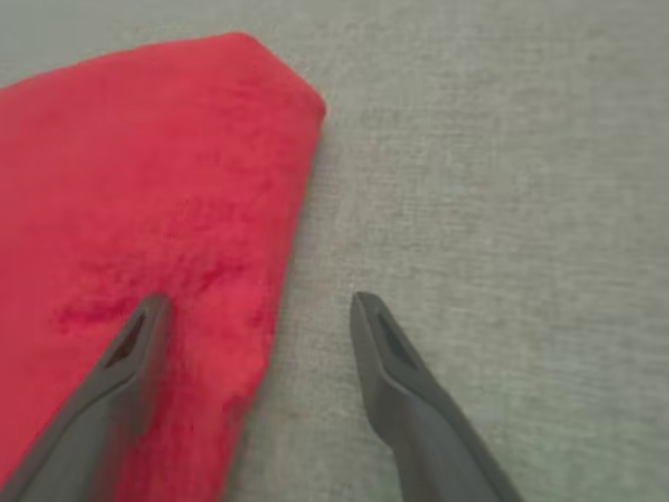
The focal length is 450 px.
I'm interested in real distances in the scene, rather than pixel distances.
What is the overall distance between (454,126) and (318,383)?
87mm

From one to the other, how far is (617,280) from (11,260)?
14.2 cm

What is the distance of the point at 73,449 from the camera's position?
0.191 ft

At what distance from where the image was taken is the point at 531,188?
0.416ft

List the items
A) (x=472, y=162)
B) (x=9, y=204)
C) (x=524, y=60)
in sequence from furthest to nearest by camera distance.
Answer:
(x=524, y=60) > (x=472, y=162) > (x=9, y=204)

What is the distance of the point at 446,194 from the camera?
129 millimetres

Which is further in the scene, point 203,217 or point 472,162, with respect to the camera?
point 472,162

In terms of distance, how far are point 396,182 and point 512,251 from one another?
0.04 metres

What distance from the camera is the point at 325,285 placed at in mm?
116

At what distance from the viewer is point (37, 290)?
0.09m

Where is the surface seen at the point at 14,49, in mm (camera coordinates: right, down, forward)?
(-187, -120, 233)

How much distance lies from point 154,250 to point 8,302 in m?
0.04

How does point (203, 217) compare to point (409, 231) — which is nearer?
point (203, 217)

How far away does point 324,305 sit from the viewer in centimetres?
11.3

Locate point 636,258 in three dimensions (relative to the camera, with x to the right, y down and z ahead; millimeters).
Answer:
(67, 2, 113)

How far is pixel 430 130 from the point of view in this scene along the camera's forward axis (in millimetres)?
142

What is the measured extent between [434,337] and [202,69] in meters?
0.09

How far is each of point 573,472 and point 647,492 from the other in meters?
0.01

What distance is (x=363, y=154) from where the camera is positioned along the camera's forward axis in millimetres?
140

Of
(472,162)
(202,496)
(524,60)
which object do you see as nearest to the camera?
(202,496)

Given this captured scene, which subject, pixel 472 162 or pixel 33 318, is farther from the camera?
pixel 472 162

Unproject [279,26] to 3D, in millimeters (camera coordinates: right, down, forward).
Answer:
(-23, -94, 188)

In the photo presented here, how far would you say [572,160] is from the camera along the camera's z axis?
131 mm
